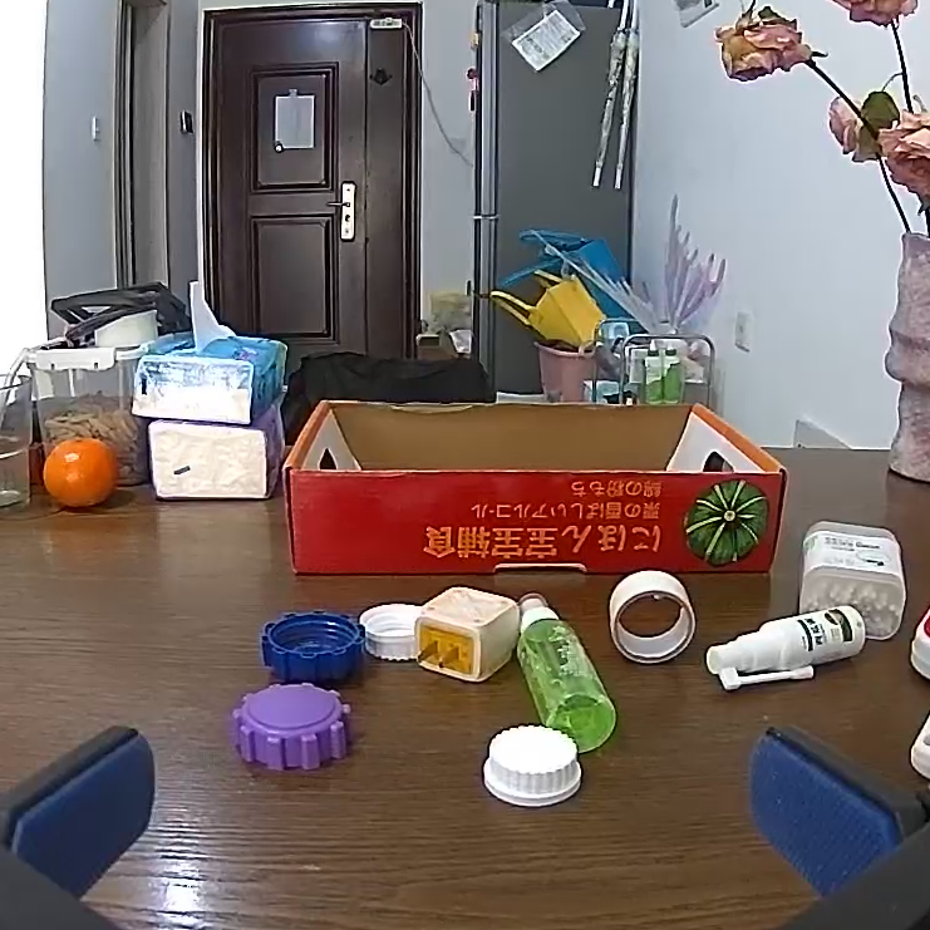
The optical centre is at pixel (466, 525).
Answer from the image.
Estimate where the beige plug is relative to the camera in 3D, returning x, y, z in mm with axes x forward, y left, z up.
(460, -6, -62)
Using the camera axes x forward, y left, z up, what are the x, y, z coordinates of the green bottle in mm?
(414, -49, -78)
